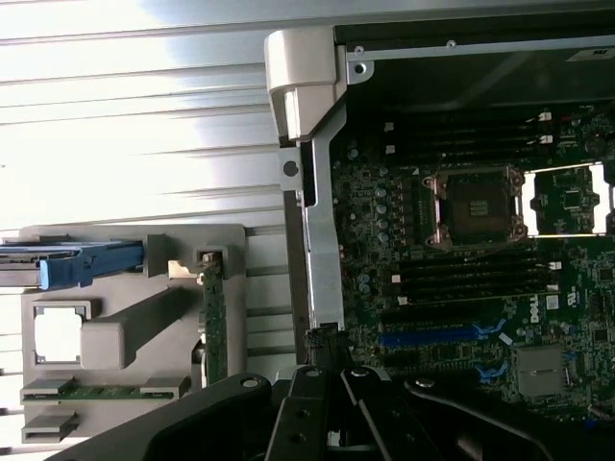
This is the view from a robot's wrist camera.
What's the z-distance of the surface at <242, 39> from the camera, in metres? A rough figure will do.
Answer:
Around 0.36 metres
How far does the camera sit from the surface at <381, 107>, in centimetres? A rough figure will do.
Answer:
Around 33 centimetres
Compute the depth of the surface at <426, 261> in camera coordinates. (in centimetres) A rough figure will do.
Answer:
Around 35 centimetres
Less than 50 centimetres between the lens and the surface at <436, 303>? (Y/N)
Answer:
Y
